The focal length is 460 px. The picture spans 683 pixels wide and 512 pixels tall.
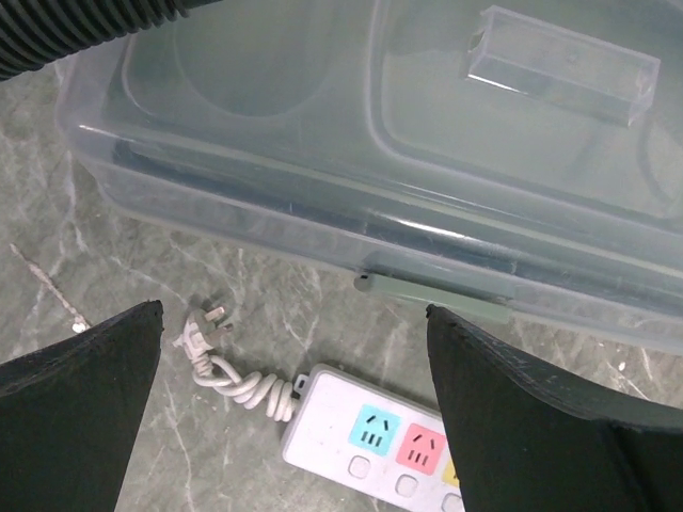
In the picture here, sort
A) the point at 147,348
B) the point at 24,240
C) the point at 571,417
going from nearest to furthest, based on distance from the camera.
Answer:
the point at 571,417 < the point at 147,348 < the point at 24,240

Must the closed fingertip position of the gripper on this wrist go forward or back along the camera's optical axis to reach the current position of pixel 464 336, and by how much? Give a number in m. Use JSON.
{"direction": "back", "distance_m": 0.032}

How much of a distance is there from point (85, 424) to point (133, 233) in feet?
1.001

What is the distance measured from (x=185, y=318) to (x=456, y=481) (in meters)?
0.259

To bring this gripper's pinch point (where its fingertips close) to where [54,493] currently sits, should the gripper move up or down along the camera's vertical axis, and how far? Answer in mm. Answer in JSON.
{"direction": "down", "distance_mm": 27}

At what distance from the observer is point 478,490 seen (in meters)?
0.105

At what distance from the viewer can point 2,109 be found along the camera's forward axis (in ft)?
1.175

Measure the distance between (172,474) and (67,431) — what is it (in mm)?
326

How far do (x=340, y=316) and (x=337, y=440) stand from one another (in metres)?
0.100

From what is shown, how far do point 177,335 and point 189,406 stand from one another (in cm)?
6.0

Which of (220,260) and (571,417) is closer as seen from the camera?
(571,417)

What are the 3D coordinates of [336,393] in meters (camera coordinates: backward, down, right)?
(-0.362, 0.108, -0.004)

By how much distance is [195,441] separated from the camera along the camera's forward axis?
372 millimetres

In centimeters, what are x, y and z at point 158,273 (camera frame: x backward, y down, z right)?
(-37.3, 1.5, -15.2)

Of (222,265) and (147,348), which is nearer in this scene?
(147,348)

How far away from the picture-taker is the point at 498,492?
94mm

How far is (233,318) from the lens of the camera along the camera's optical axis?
38.2 centimetres

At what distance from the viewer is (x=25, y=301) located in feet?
1.161

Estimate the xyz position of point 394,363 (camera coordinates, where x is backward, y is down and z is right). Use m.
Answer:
(-0.404, 0.093, 0.045)

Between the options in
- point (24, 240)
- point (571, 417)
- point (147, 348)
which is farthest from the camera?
point (24, 240)

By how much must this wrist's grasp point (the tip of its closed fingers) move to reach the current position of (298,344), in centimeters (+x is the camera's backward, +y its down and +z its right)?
(-24.2, 5.7, -2.1)

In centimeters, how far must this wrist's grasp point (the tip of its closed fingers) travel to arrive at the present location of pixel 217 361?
24.2

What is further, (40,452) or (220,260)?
(220,260)

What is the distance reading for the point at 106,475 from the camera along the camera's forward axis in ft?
0.347

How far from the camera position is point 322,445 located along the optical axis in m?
0.360

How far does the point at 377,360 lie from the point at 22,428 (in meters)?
0.344

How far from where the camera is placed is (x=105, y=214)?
1.209 feet
